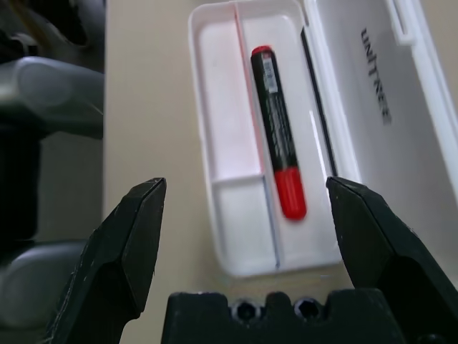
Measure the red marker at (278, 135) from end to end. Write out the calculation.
Physical span ≈ 12.1 cm
Edge pixels: (260, 47), (296, 220)
Apparent span = √((296 − 260)² + (220 − 47)²) = 177 px
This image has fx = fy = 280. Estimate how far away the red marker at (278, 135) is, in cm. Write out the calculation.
Depth = focal length × physical span / apparent span = 280 × 12.1 / 177 = 19.1 cm
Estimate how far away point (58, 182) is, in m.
0.982
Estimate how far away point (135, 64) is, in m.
0.218
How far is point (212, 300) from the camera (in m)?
0.062
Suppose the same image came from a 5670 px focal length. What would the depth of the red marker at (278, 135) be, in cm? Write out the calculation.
Depth = focal length × physical span / apparent span = 5670 × 12.1 / 177 = 387.6 cm
